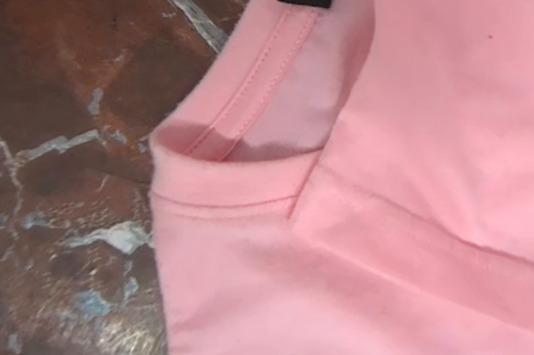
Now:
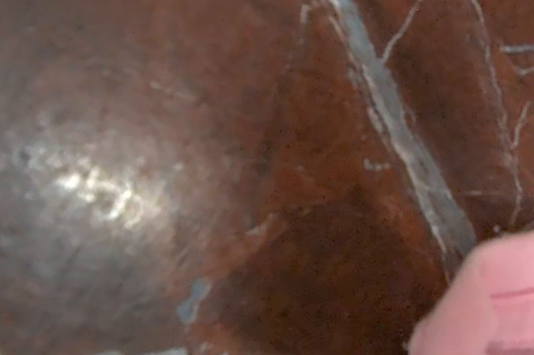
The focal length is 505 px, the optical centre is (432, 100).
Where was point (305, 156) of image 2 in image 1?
[133, 16]
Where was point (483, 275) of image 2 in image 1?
[237, 57]
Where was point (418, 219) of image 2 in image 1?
[199, 38]
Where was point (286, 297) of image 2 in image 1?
[141, 92]
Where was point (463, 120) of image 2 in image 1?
out of view
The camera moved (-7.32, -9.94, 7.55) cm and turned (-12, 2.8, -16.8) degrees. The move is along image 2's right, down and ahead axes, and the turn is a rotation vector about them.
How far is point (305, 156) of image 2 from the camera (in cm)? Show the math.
Match in image 1: (133, 16)
Lens distortion: small
Corrected for the turn = (133, 16) rotated by (12, -2.8, 16.8) degrees = (131, -201)
Shift in y = -201 - 156 = -357 px
Pixels from centre = -201 - 100 = -301 px
Depth = (focal length * move down - pixels from centre * move ahead) / shift = (505 * (-9.94) - (-301) * 7.55) / (-357) = (-5019.7 - (-2272.55)) / (-357) = -2747.15 / (-357) = 7.7 cm
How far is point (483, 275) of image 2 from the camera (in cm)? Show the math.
Match in image 1: (237, 57)
Lens distortion: small, but non-square pixels can throw off triangulation
Estimated depth: about 9.0 cm
